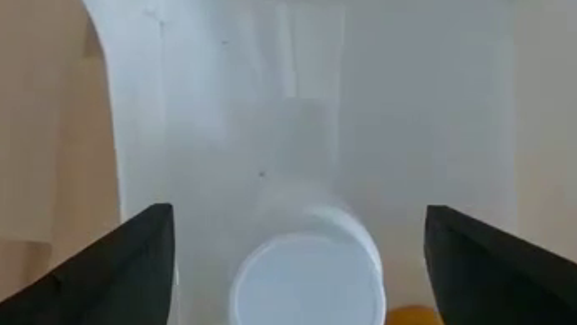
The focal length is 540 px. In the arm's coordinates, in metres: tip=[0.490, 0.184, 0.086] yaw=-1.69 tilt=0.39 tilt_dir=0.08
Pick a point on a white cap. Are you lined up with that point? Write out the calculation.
White cap: at (307, 299)
Spot straight below the gripper: (306, 219)
Gap right in the picture ≈ 0.000 m
Gap up in the picture ≈ -0.017 m
Picture right, in the arm's axes = (cos(yaw), sin(yaw)) = (cos(-1.69), sin(-1.69)) = (-0.119, -0.993)
Picture up, in the arm's axes = (-sin(yaw), cos(yaw)) = (0.993, -0.119)
Move = gap right · picture right + gap up · picture up = 0.000 · (-0.119, -0.993) + (-0.017) · (0.993, -0.119) = (-0.017, 0.002) m
New position = tip + move = (0.490, 0.184) + (-0.017, 0.002) = (0.473, 0.186) m
Distance to move = √((-0.017)² + 0.002²) = 0.017 m
Lined up (within 0.02 m)? 0.017 < 0.02, so yes
